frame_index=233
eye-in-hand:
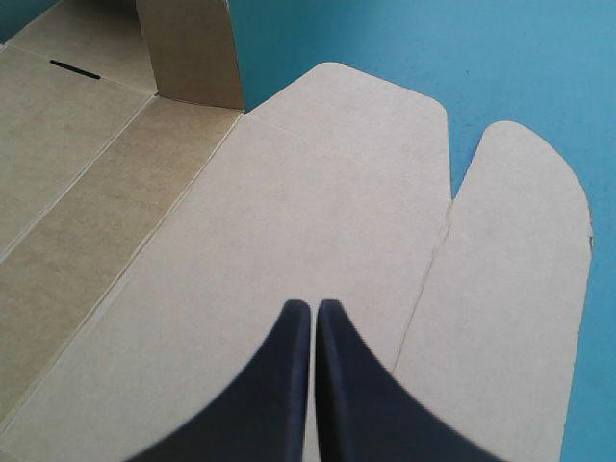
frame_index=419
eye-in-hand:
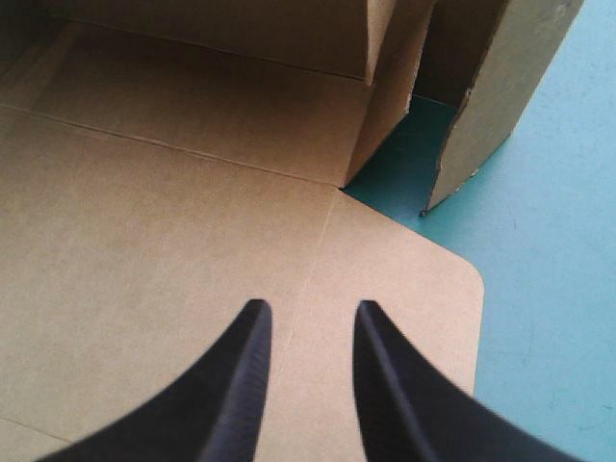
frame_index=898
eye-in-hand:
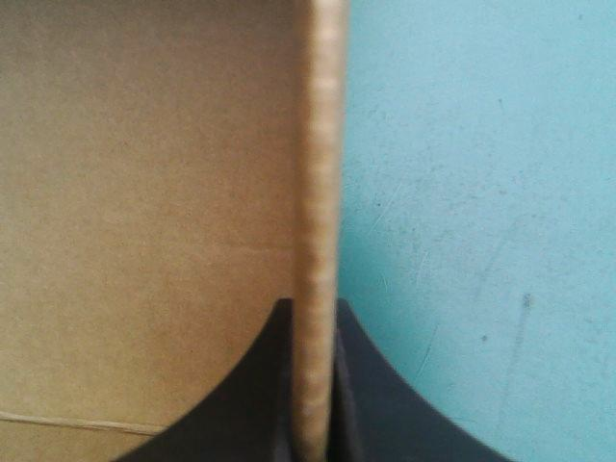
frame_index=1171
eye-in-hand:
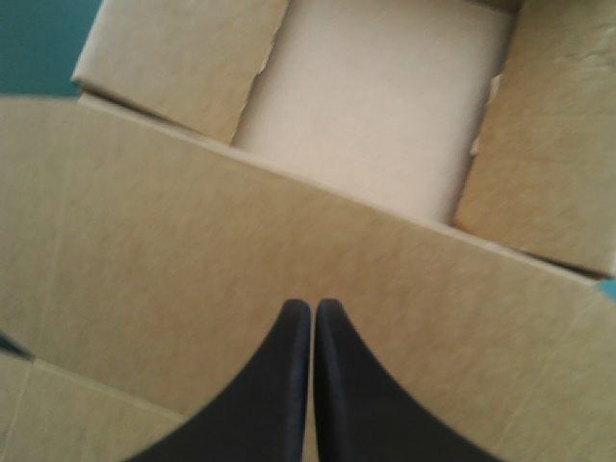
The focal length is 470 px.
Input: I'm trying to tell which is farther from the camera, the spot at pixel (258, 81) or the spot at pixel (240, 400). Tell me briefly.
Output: The spot at pixel (258, 81), I'd say.
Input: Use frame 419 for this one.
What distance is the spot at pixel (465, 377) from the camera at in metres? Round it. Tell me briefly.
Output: Roughly 0.25 m.
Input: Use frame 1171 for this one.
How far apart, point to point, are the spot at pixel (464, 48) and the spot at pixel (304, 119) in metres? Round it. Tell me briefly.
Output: Straight line: 0.13 m.
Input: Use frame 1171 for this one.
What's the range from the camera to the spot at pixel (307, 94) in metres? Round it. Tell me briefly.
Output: Estimated at 0.35 m.
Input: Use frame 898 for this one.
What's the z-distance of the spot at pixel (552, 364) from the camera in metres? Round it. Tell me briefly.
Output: Roughly 0.31 m.
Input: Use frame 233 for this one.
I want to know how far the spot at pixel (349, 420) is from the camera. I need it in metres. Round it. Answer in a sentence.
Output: It's 0.07 m away.
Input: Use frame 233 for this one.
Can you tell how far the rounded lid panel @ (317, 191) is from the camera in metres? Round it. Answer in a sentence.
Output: The rounded lid panel @ (317, 191) sits about 0.37 m away.
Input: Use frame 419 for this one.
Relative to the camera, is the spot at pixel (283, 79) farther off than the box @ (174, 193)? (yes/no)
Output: Yes.
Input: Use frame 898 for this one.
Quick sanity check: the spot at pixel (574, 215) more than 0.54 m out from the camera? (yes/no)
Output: No.
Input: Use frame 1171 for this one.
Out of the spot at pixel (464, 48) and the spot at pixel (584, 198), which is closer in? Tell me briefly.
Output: The spot at pixel (584, 198), I think.
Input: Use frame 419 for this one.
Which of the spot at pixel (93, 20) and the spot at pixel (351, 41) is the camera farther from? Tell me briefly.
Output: the spot at pixel (93, 20)
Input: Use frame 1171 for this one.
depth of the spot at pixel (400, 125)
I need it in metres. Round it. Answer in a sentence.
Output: The depth is 0.35 m.
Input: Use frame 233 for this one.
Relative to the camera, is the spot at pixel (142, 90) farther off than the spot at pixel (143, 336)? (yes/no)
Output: Yes.
